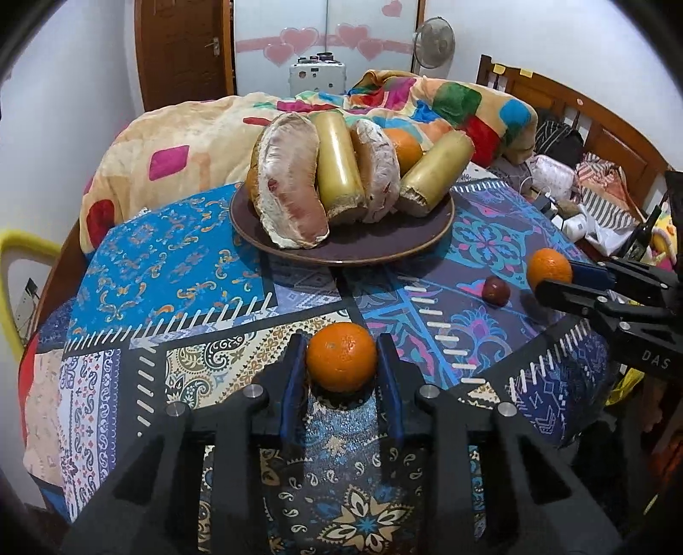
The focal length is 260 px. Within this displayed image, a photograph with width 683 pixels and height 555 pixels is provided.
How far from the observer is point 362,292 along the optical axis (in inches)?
6.55

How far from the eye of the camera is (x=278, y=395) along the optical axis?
7.8 cm

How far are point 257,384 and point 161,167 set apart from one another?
1.712 ft

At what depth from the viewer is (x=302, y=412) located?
0.373 feet

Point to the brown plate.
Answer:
[342, 252]

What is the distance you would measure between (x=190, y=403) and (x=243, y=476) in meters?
0.091

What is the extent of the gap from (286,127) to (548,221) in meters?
0.303

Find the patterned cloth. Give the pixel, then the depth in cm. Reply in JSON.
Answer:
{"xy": [179, 273], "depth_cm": 17.7}

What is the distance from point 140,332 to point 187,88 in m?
2.656

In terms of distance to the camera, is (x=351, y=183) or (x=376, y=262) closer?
(x=376, y=262)

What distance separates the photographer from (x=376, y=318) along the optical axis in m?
0.153

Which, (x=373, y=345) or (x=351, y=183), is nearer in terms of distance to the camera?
(x=373, y=345)

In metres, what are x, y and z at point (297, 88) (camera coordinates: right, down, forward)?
(-0.283, -1.188, 1.341)

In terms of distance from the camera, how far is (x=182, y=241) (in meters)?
0.205

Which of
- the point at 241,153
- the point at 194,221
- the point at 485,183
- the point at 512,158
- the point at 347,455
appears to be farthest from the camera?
the point at 512,158

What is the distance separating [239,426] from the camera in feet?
0.199

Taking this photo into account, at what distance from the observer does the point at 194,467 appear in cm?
5.2

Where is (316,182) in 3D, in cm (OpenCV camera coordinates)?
(-2.0, -7.2, 19.5)

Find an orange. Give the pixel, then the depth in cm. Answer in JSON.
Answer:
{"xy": [342, 357], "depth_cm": 10.6}

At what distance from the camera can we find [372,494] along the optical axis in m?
0.083
